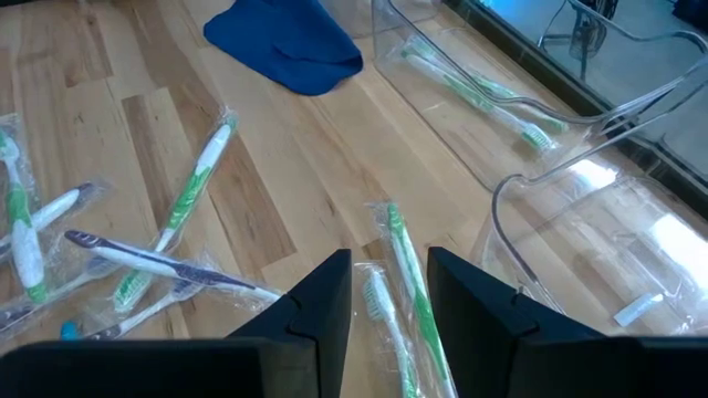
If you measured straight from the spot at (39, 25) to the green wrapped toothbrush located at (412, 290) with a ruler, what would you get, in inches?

19.7 inches

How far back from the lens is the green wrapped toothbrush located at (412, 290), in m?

0.250 metres

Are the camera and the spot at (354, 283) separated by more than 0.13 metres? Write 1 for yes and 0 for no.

1

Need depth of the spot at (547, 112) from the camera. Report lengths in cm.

35.9 centimetres

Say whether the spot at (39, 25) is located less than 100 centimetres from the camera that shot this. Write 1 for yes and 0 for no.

1

